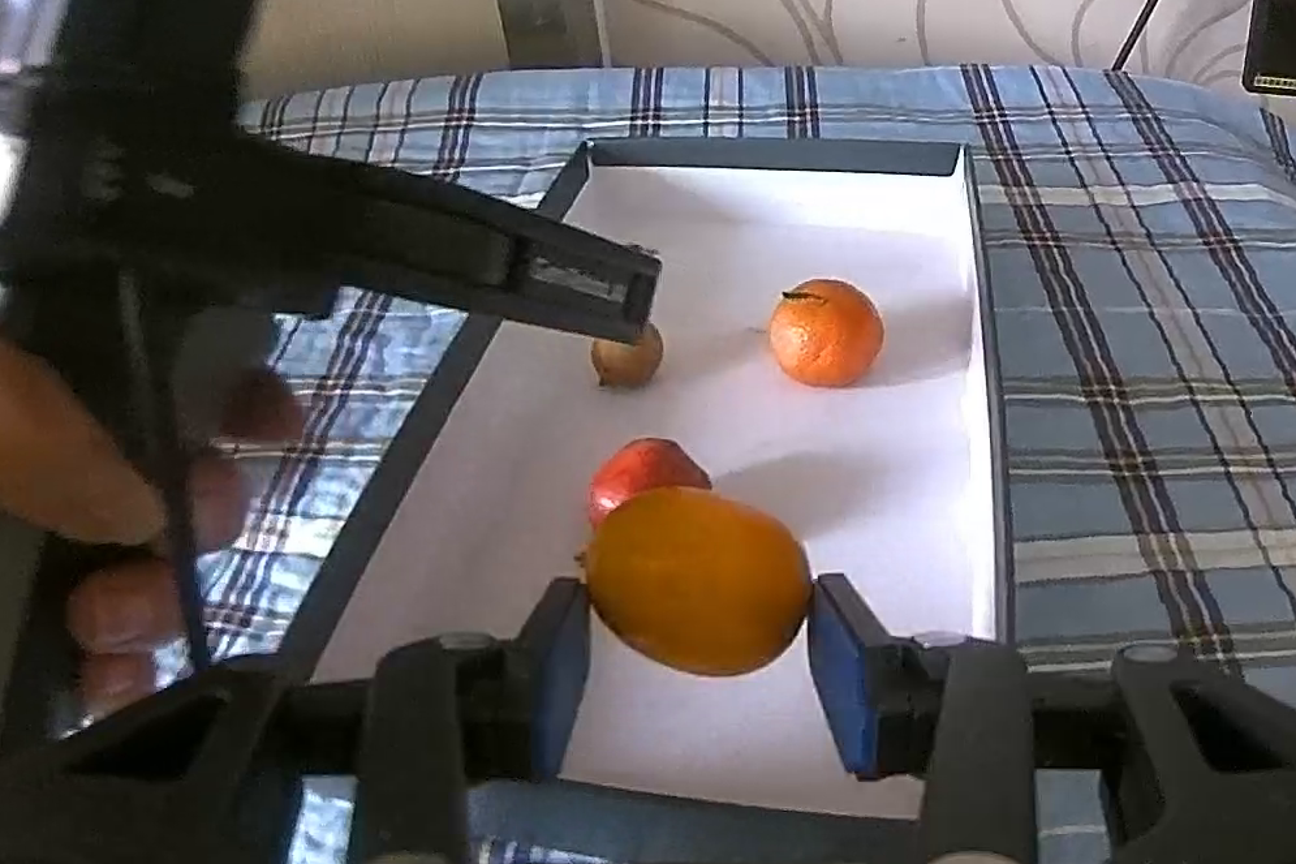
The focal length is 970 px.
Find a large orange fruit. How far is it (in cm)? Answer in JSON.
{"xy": [694, 576], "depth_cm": 13.4}
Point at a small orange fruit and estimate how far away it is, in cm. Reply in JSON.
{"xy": [825, 330], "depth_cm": 31.9}
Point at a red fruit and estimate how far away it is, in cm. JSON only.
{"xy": [666, 459], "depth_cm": 26.9}
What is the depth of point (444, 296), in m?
0.153
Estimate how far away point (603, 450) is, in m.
0.320
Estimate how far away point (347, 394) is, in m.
0.365
